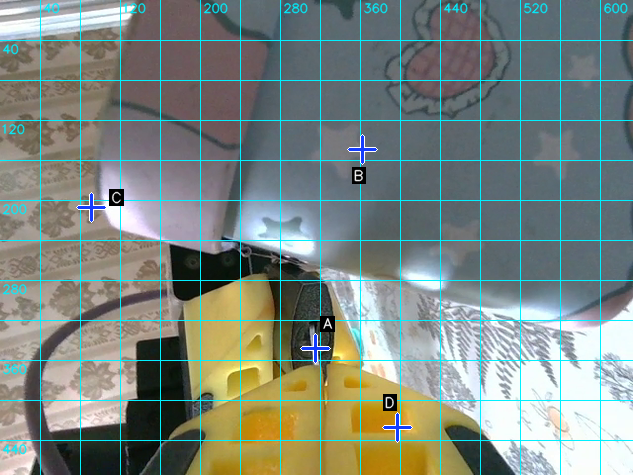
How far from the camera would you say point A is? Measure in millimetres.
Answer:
Looks like 108 millimetres.
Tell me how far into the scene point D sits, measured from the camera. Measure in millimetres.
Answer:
Close to 72 millimetres.
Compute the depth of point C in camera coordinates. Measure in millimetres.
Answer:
The depth is 652 millimetres.
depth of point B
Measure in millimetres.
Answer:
Approximately 62 millimetres.
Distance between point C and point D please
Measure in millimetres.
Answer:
I get 711 millimetres.
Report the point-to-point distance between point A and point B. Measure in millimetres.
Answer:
Around 65 millimetres.
